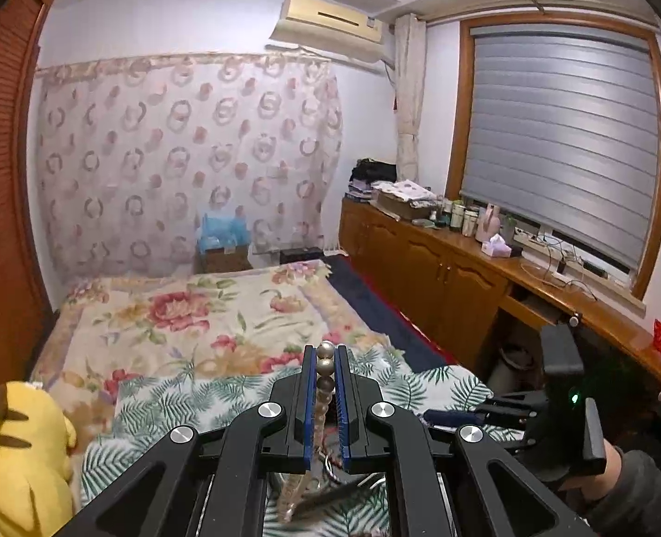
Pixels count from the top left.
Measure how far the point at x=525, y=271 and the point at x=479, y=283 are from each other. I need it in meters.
0.26
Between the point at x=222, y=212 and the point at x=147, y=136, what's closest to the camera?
point at x=147, y=136
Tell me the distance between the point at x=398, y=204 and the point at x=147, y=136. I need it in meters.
1.74
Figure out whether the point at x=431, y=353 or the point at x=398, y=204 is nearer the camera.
point at x=431, y=353
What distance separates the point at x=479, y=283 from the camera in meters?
1.31
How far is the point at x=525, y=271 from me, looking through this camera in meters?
1.21
